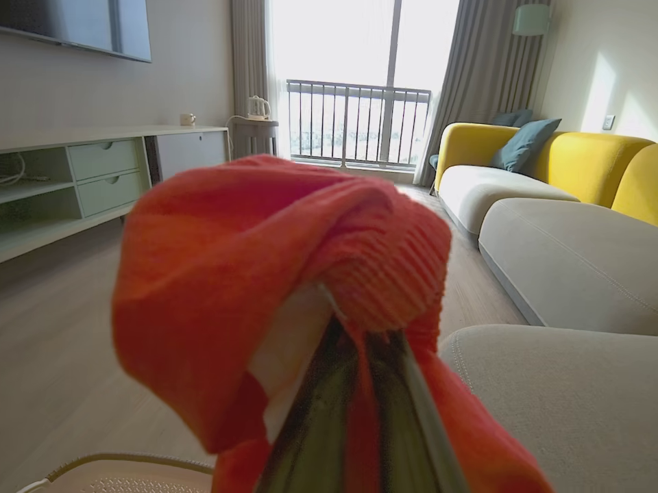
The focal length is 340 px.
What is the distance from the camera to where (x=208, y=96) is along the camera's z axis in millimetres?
3019

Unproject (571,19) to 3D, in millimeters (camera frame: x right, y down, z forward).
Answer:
(1999, -1882, 2554)

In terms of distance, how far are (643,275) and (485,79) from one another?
10.583ft

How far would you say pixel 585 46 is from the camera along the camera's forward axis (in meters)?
2.30

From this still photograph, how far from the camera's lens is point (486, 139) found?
8.376ft

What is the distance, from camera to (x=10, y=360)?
942 mm

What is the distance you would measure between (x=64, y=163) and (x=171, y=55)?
156.2 centimetres

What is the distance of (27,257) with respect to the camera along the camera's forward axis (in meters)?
1.55

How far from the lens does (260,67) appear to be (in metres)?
3.44

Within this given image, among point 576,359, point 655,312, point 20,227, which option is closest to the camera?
point 576,359

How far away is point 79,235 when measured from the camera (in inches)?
71.29

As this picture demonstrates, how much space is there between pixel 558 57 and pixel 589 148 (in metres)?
1.69

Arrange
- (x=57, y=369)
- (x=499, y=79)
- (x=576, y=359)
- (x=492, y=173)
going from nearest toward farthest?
(x=576, y=359)
(x=57, y=369)
(x=492, y=173)
(x=499, y=79)

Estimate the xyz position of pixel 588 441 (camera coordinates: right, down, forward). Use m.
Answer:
(0.250, 0.190, 0.300)

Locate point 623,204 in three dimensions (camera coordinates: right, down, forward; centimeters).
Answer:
(126.8, -18.2, 133.2)

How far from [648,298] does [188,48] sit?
317.0 cm

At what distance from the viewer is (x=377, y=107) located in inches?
147.80

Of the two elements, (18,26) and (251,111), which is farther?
(251,111)

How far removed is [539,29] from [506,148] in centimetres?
153.0

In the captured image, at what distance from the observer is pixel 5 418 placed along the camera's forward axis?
30.19 inches

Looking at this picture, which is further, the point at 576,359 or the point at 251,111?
the point at 251,111

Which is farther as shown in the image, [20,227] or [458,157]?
[458,157]

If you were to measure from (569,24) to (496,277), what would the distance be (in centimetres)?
262.6
